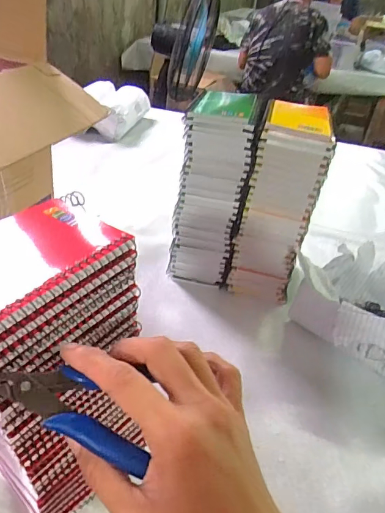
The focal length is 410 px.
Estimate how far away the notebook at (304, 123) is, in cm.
56.1
